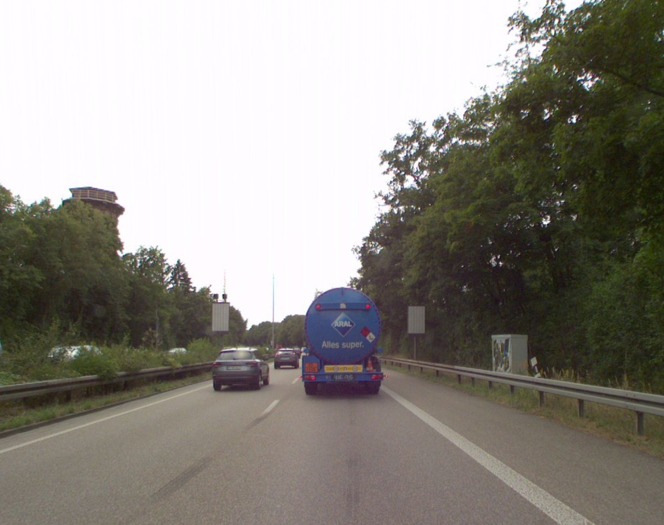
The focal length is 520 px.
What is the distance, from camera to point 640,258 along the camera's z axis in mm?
14739

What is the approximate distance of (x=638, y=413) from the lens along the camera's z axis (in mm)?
8249

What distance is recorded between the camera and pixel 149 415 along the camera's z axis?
37.7 feet

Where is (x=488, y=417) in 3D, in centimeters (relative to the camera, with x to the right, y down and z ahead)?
(325, 319, 1042)

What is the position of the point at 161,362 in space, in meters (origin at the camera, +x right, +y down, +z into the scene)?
(-7.08, 4.12, 20.92)

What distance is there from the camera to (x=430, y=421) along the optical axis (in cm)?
1001

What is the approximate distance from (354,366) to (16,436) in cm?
853

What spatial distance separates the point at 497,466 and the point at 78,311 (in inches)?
2158

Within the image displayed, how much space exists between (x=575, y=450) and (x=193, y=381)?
19168 mm

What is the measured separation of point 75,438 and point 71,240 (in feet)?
131

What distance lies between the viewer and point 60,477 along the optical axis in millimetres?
5676

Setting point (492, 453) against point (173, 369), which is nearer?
point (492, 453)

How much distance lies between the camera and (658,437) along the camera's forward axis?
7.56 m

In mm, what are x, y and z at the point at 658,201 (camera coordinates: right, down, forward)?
(8090, -1410, 13299)

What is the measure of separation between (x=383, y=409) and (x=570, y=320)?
942 centimetres

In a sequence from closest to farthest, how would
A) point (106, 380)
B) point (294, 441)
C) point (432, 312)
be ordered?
point (294, 441) < point (106, 380) < point (432, 312)

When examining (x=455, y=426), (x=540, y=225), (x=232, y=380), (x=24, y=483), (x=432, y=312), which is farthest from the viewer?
(x=432, y=312)

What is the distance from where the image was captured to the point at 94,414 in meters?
12.1

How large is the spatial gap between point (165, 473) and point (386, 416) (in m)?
5.98

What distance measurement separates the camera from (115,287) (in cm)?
5382

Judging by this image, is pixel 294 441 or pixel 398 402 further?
pixel 398 402

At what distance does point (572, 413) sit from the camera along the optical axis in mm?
10469

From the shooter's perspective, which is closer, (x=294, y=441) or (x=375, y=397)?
(x=294, y=441)
